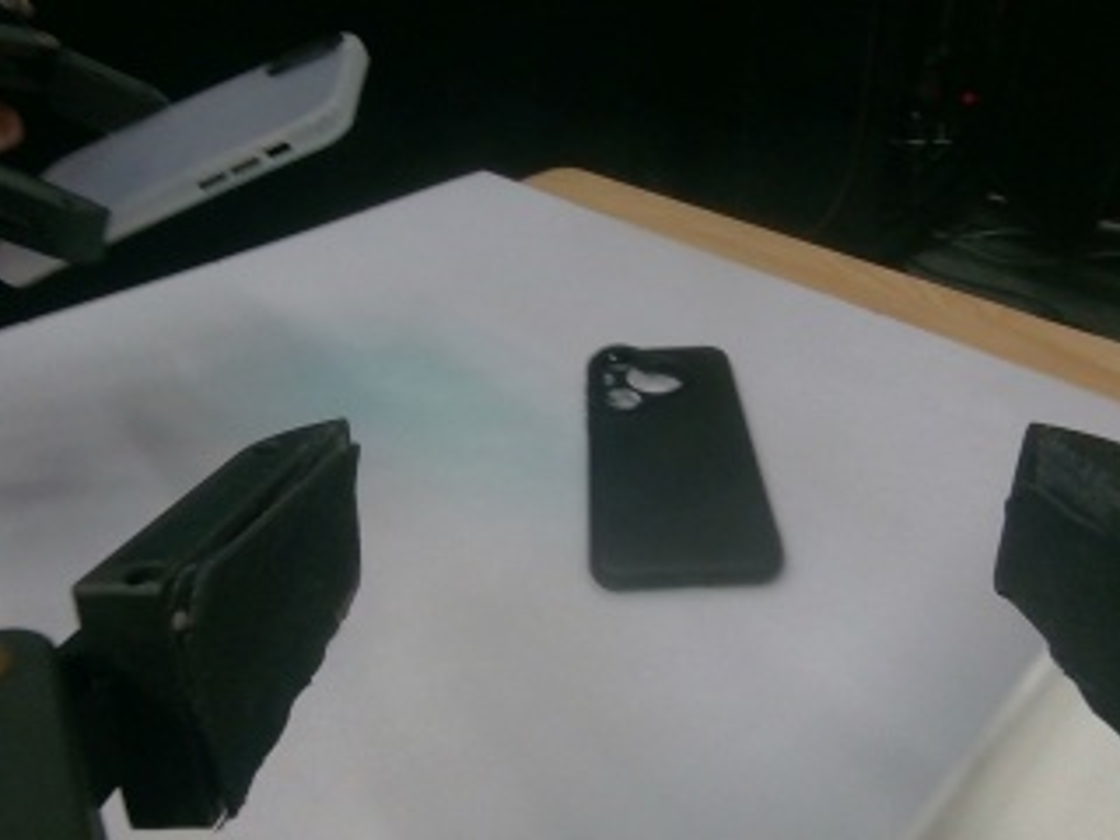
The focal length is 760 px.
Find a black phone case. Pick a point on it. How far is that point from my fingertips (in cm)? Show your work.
Where the fingertips would meet: at (660, 462), depth ≈ 11.2 cm
Black phone case: at (677, 463), depth ≈ 34.2 cm
Forward = object depth - fingertip depth = 34.2 - 11.2 = 23.0 cm
Right of the fingertips ≈ 2.6 cm
Down from the fingertips ≈ 1.4 cm
Straight-line distance = √(forward² + right² + down²) = √(23.0² + 2.6² + 1.4²) = 23.2 cm
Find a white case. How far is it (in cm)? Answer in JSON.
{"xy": [208, 148], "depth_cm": 25.4}
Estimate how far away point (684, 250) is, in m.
0.542
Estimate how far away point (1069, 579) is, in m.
0.082
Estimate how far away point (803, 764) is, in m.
0.239
